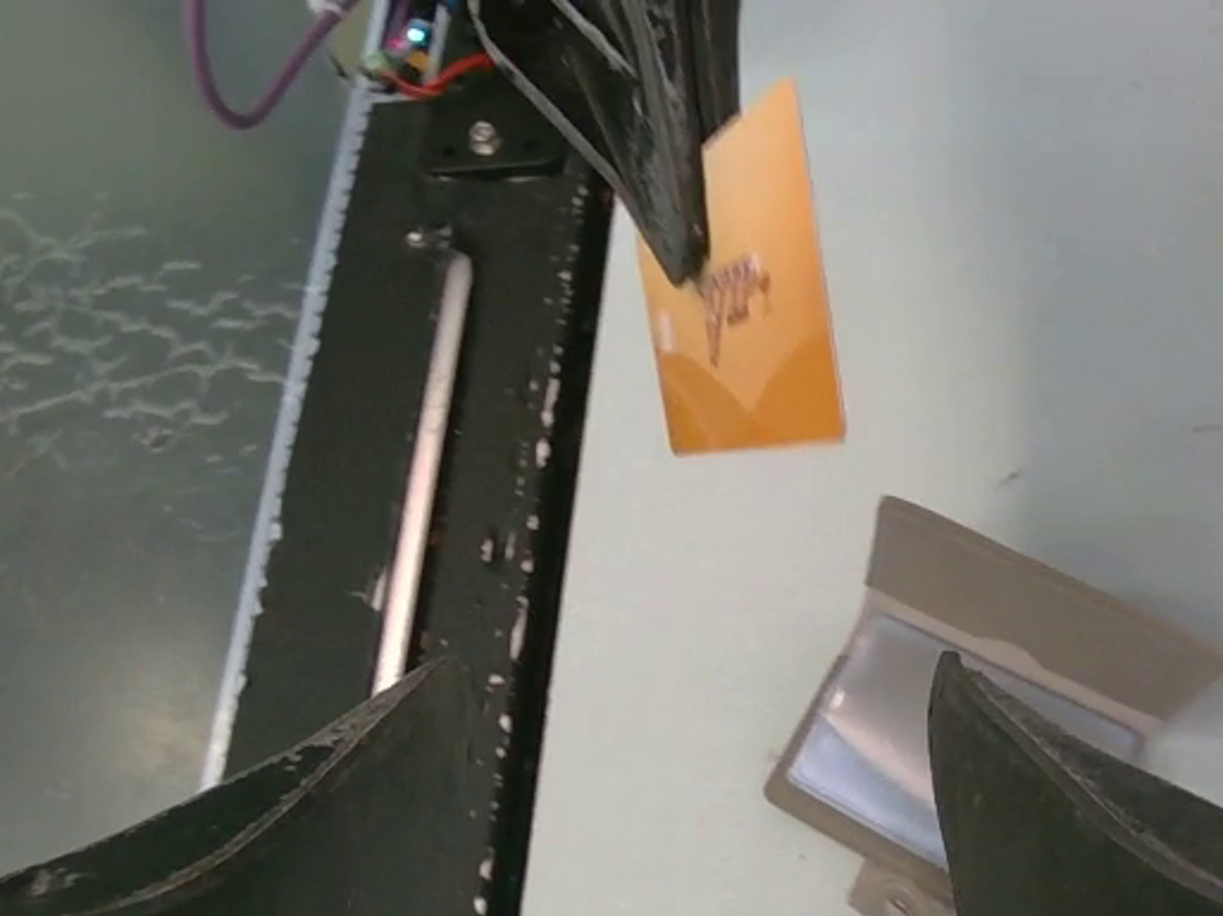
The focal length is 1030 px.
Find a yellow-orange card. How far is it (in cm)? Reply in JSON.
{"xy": [742, 327], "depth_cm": 18.0}
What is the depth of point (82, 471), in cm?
46.9
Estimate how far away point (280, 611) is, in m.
0.423
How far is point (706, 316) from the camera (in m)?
0.193
